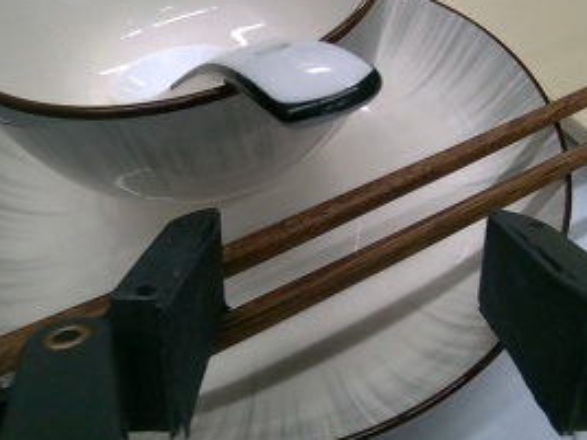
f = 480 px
So how far away from us is the white plate at [16, 228] in this picture?
About 15.1 cm.
Distance of the chopsticks at [447, 163] from the lens?
About 11.1 cm.
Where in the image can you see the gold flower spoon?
Not visible.
i need the depth for the point at [309, 149]
About 12.7 cm.
Point to a white spoon.
[279, 71]
